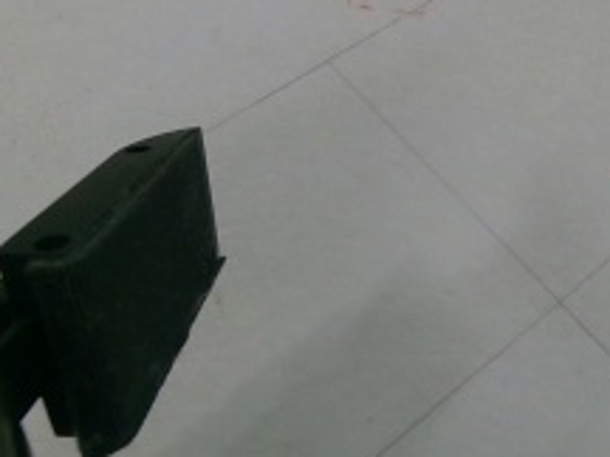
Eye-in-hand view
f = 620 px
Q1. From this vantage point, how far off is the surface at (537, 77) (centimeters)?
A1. About 16.3 cm

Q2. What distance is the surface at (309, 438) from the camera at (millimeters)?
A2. About 129 mm

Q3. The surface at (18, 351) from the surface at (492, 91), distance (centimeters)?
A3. About 13.2 cm

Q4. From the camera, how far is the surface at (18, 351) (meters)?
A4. About 0.075 m

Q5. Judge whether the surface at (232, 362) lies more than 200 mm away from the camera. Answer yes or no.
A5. No

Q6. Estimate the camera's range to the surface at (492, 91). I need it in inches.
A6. About 6.4 in

